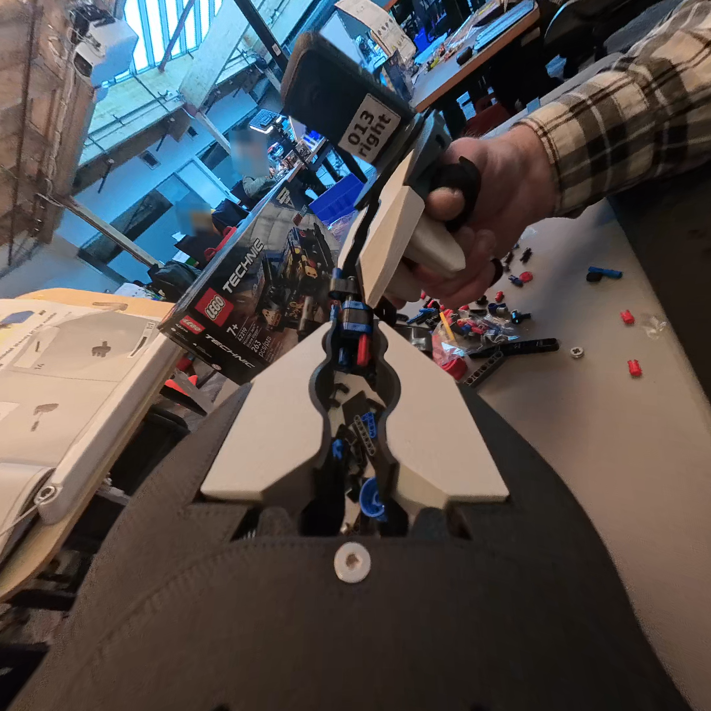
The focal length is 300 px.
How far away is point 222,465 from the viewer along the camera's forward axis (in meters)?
0.069

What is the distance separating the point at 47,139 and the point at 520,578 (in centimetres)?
680.2

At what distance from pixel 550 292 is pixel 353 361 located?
222 millimetres

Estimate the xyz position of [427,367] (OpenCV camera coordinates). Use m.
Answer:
(0.024, 0.004, 0.101)

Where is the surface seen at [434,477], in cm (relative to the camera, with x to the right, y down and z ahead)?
(1.8, 2.7, 6.6)

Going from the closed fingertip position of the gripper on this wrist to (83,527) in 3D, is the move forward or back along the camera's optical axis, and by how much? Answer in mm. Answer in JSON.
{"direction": "forward", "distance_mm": 900}

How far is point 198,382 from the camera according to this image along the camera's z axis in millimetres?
3299

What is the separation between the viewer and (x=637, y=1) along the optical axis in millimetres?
367

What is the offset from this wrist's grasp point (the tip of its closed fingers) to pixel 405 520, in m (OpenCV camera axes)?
(0.037, 0.139, 0.072)

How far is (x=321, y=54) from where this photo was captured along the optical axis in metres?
0.176

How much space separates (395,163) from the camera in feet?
0.618

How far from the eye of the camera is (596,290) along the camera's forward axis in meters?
0.238

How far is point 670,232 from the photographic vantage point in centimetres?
20.9

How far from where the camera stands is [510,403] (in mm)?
228

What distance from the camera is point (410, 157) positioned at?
0.165 m

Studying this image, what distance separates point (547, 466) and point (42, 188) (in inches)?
295.63

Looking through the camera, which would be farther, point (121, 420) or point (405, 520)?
point (121, 420)

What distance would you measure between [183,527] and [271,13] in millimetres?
7219

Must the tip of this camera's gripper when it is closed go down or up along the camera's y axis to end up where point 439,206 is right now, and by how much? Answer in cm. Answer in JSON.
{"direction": "up", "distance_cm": 6.6}

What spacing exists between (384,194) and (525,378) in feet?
0.564

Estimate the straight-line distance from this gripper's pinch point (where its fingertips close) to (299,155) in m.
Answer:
3.290

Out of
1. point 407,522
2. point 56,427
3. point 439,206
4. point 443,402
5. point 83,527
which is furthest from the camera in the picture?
point 83,527

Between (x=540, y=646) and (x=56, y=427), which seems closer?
(x=540, y=646)

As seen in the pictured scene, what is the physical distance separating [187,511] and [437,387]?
0.232ft

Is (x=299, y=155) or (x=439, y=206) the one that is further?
(x=299, y=155)

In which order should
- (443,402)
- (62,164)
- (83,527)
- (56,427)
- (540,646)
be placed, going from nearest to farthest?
(540,646) < (443,402) < (56,427) < (83,527) < (62,164)

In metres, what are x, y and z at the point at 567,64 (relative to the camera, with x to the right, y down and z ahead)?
(1.024, -1.406, 1.444)
